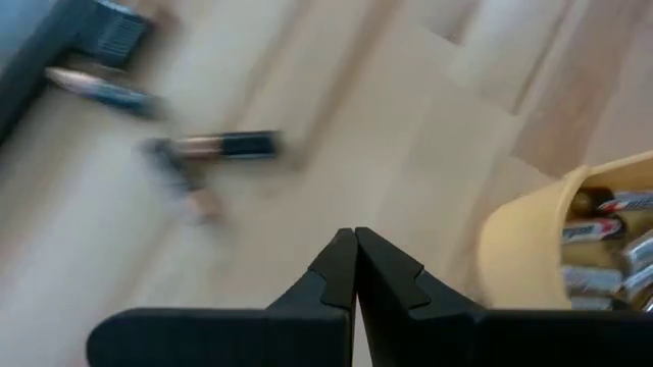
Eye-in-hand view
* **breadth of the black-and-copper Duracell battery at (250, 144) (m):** 0.014
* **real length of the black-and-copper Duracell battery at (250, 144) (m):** 0.056
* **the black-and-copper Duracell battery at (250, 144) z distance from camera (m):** 0.173
